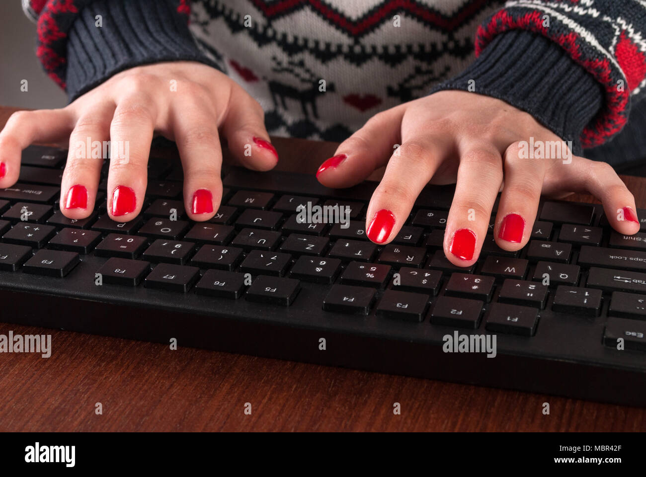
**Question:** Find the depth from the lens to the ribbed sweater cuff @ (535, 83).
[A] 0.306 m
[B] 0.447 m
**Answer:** [B]

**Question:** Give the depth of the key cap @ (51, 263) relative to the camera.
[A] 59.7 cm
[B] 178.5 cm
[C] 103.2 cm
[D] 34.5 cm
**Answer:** [D]

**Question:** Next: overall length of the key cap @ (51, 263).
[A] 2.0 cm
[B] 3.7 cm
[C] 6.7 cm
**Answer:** [A]

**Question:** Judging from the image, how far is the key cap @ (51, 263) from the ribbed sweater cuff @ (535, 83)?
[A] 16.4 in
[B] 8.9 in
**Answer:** [B]

